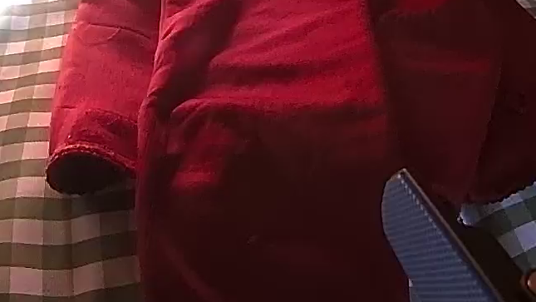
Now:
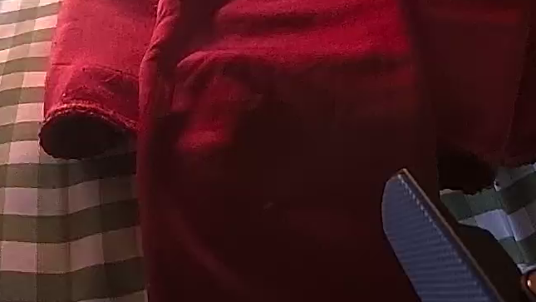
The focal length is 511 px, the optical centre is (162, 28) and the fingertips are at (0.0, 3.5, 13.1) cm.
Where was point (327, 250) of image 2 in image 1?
[304, 277]
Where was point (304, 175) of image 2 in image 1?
[285, 211]
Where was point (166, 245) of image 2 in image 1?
[161, 273]
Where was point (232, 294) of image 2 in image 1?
out of view
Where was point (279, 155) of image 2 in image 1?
[263, 194]
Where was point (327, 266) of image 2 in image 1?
[304, 291]
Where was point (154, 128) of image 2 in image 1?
[151, 168]
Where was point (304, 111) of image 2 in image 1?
[286, 155]
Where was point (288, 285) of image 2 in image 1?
out of view
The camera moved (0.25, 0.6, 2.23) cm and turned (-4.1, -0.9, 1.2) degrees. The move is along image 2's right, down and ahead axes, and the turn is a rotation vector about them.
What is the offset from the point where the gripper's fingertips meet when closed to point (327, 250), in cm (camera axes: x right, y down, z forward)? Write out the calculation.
Match in image 1: (304, 277)
Lens distortion: too large to triangulate
Estimated depth ≈ 14.5 cm
Right of the camera ≈ 5.2 cm
Down from the camera ≈ 7.0 cm
From the fingertips = (right, down, depth) - fingertips = (5.2, 7.0, 14.5) - (0.0, 3.5, 13.1) = (5.2, 3.5, 1.4) cm
Between the fingers? no
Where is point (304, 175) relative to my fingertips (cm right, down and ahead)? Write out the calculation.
Match in image 1: (285, 211)
Lens distortion: too large to triangulate
Estimated depth ≈ 16.6 cm
Right of the camera ≈ 4.9 cm
Down from the camera ≈ 5.1 cm
From the fingertips = (right, down, depth) - fingertips = (4.9, 5.1, 16.6) - (0.0, 3.5, 13.1) = (4.9, 1.6, 3.5) cm
Between the fingers? no
